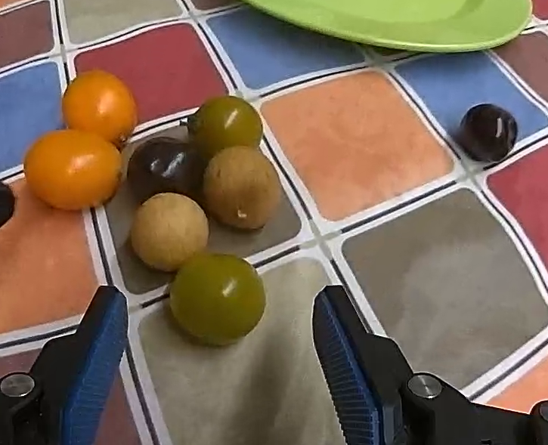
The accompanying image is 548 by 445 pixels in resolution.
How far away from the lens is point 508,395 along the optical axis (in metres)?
0.141

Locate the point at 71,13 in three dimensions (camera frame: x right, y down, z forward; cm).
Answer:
(-12.2, -12.7, 24.4)

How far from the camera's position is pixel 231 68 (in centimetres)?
21.8

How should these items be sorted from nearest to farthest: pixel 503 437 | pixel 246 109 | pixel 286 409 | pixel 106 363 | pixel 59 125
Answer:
1. pixel 503 437
2. pixel 106 363
3. pixel 286 409
4. pixel 246 109
5. pixel 59 125

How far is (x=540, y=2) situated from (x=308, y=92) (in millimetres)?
230

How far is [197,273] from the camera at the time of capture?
0.451ft

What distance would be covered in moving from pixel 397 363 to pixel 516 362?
8.5 centimetres

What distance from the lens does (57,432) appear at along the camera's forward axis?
0.071 m

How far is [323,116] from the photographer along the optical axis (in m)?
0.203

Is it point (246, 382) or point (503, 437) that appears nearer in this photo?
point (503, 437)

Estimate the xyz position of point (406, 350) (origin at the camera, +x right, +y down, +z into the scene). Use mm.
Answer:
(45, 43, 149)

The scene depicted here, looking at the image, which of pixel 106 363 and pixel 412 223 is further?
pixel 412 223

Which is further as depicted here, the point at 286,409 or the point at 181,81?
the point at 181,81

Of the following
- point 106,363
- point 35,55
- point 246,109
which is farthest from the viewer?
point 35,55

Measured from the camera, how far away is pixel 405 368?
9.2 centimetres

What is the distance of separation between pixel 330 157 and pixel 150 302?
0.305ft

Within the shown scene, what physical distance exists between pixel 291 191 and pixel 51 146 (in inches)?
3.65

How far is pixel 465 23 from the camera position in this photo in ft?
0.764

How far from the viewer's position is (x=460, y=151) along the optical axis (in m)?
0.198

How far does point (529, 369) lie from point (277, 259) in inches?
4.06

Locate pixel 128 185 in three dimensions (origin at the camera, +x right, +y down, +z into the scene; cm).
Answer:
(-5.7, -1.4, 17.7)

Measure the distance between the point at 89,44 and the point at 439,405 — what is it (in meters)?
0.238

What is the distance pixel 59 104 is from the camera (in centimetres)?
20.2
